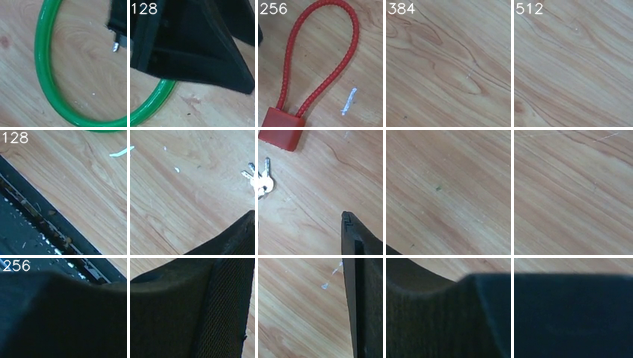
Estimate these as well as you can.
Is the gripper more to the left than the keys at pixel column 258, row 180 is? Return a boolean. False
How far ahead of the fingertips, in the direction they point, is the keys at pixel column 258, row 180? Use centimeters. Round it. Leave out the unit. 12
